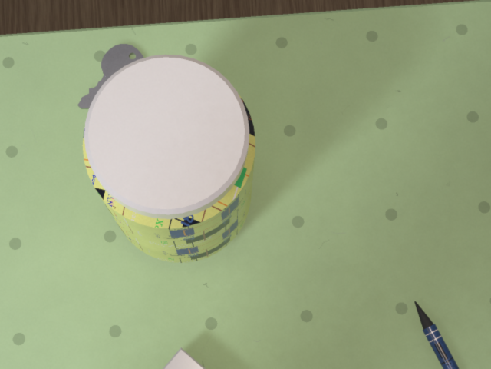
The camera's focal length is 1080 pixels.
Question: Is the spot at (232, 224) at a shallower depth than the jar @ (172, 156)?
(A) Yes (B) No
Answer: B

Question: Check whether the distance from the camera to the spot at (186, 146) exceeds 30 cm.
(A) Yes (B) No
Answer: A

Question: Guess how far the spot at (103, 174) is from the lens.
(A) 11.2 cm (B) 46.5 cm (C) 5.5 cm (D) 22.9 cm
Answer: B

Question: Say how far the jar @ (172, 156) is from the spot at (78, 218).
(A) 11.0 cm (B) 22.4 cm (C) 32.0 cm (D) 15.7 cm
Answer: D

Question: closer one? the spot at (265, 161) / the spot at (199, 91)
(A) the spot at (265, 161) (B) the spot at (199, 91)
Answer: B

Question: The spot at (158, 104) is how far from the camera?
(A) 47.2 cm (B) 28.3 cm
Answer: A

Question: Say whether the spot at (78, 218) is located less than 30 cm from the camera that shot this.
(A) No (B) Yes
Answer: A

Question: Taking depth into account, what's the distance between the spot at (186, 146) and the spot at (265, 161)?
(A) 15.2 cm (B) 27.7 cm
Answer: A

